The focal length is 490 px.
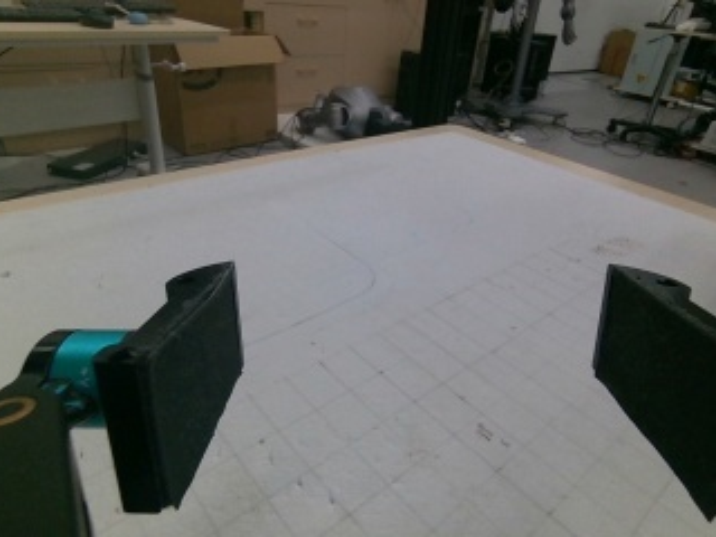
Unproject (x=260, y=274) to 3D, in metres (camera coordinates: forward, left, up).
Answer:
(0.312, 0.062, -0.004)

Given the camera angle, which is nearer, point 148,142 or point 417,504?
point 417,504

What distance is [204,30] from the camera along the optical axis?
145.5 cm

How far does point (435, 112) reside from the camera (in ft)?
4.849

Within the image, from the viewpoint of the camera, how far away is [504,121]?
130.38 inches

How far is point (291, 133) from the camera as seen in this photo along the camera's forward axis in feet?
8.784

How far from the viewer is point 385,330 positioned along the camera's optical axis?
0.272m

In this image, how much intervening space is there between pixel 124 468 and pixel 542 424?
0.196 metres

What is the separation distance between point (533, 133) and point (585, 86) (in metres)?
2.050

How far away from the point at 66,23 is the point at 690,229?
154.6 centimetres

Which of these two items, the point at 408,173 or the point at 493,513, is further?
the point at 408,173

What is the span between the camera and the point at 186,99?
7.382ft

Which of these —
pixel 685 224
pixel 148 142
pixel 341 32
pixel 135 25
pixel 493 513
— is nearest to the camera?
pixel 493 513

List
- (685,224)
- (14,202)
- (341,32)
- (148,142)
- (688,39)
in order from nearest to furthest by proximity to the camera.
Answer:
(14,202), (685,224), (148,142), (341,32), (688,39)

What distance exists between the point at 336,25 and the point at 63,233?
9.821ft

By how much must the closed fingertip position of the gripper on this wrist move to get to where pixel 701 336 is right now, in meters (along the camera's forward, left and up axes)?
(-0.043, -0.038, -0.003)

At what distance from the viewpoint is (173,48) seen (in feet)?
6.916

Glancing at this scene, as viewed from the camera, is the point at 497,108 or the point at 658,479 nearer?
the point at 658,479

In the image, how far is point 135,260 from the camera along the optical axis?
31.6 centimetres

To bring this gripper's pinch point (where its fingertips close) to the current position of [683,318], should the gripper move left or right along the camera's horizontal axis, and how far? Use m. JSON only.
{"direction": "right", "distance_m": 0.038}

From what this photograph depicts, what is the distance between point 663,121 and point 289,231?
3924mm

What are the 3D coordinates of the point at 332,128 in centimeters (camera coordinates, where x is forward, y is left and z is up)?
(260.3, 13.6, 74.8)

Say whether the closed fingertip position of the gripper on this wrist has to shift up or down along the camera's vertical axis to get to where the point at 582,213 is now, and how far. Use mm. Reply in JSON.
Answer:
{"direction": "up", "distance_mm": 58}

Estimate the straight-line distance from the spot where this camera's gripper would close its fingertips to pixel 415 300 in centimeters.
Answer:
18.7

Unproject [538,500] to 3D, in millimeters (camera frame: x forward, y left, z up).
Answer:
(186, -70, -90)

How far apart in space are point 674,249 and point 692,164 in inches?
123.01

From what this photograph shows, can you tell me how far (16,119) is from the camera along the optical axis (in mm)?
1605
